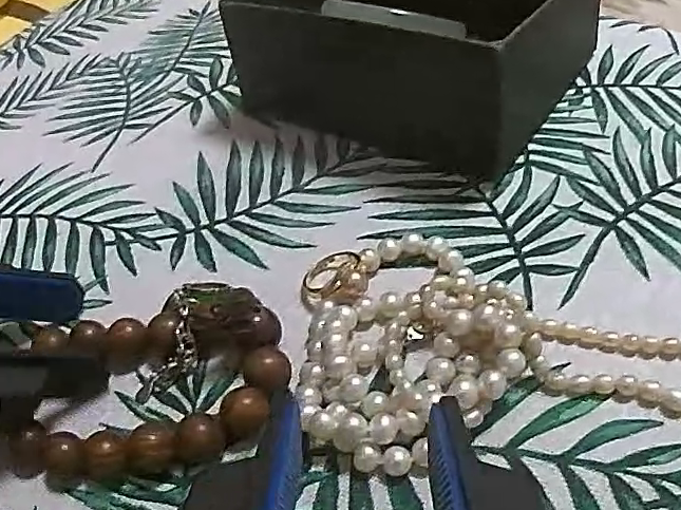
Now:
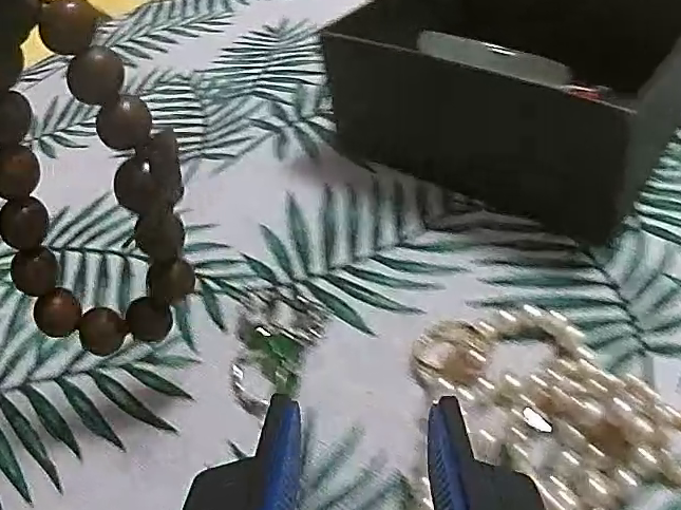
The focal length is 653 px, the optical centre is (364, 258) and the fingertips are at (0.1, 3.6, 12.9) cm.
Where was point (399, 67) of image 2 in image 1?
[290, 26]
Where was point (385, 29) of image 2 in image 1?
out of view
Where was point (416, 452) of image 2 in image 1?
[302, 368]
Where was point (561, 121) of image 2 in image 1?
[440, 65]
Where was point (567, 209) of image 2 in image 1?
[455, 149]
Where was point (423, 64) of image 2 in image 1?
[313, 22]
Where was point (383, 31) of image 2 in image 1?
out of view
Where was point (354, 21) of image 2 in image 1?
out of view
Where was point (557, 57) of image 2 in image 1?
[454, 16]
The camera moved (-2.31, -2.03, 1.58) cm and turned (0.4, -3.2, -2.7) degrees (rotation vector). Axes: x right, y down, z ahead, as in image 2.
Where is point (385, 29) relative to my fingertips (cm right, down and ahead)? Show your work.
In image 1: out of view, so can't triangulate
Depth ≈ 27.4 cm
Right of the camera ≈ 0.9 cm
Down from the camera ≈ -10.1 cm
Offset = (right, down, depth) − fingertips = (0.9, -10.1, 27.4) − (0.1, 3.6, 12.9) = (0.8, -13.7, 14.5) cm
Between the fingers? no
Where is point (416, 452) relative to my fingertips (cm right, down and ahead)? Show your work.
In image 1: (302, 368)
Lens distortion: small
Without the rotation = (302, 368) rotated by (-0.4, 3.2, 2.7) degrees = (333, 370)
Disparity in x = 333 − 416 = -83 px
Pixels from centre = 333 − 364 = -31 px
Depth = (focal length × move right − pixels from centre × move ahead) ÷ disparity = (653 × (-2.31) − (-31) × 1.58) ÷ (-83) = (-1508.43 − (-48.98)) ÷ (-83) = -1459.45 ÷ (-83) = 17.6 cm
Right of the camera ≈ 1.4 cm
Down from the camera ≈ 5.4 cm
Offset = (right, down, depth) − fingertips = (1.4, 5.4, 17.6) − (0.1, 3.6, 12.9) = (1.3, 1.8, 4.7) cm
Between the fingers? no
